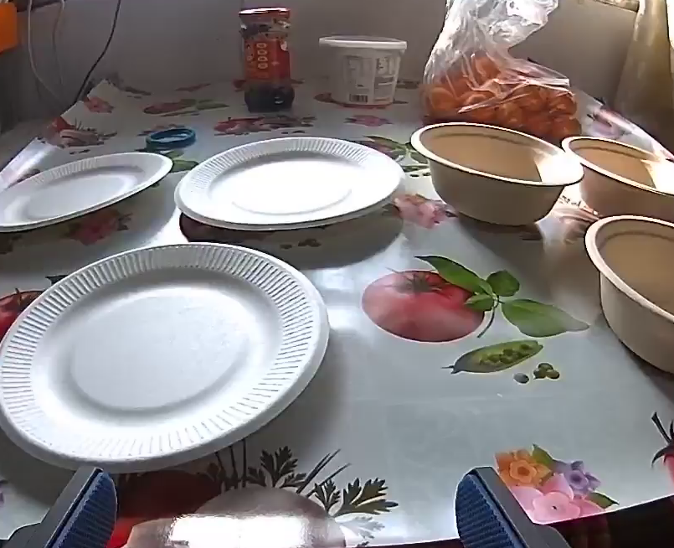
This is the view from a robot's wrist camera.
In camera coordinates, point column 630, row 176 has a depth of 427 mm.
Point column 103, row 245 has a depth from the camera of 346 mm.
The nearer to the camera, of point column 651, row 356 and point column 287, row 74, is point column 651, row 356.
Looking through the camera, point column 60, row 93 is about 743 mm away.
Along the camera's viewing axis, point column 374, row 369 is 242 mm out.
